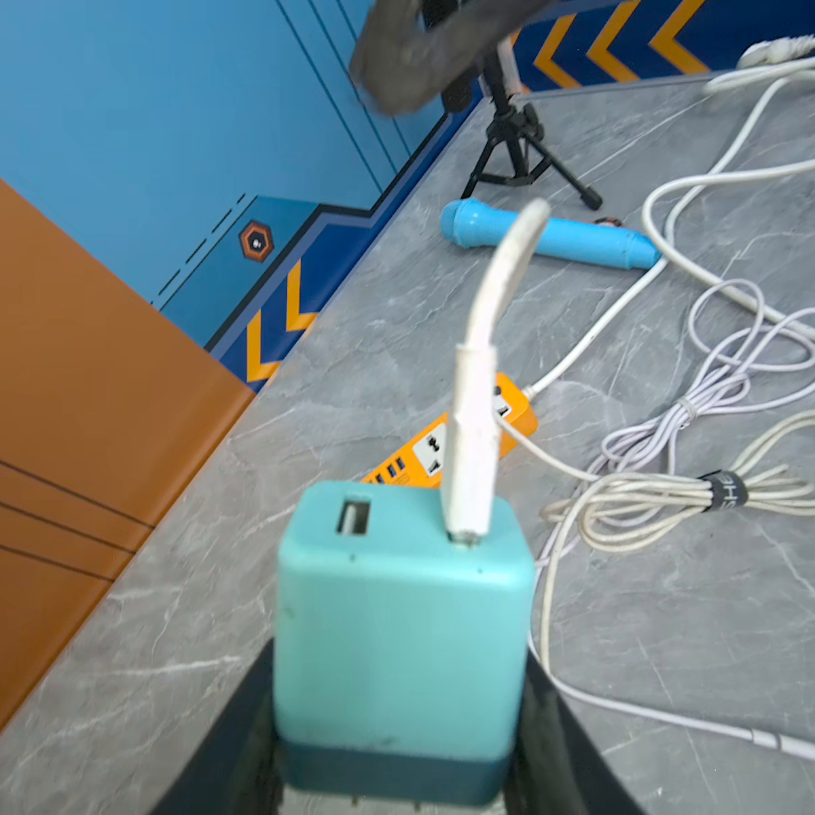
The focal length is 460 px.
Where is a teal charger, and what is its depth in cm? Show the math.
Pixel: (403, 615)
Opposite edges: (276, 631), (525, 654)
Size in pixels = √((525 − 276)² + (654 − 631)²) = 250 px
Actual size ≈ 3.8 cm
Depth = focal length × actual size ÷ size in pixels = 460 × 3.8 ÷ 250 = 7.0 cm
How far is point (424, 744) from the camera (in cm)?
7.2
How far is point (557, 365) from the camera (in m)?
0.385
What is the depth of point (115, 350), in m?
0.488
